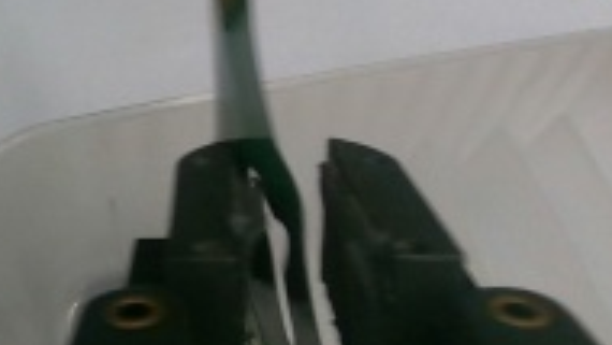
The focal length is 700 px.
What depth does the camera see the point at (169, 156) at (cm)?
Depth: 21 centimeters.
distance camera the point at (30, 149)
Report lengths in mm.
181 millimeters, roughly.
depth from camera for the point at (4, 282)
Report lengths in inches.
Its depth is about 7 inches.
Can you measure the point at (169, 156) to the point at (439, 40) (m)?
They're about 0.19 meters apart.
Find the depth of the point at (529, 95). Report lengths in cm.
I'd say 25 centimeters.
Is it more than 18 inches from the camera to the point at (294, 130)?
No
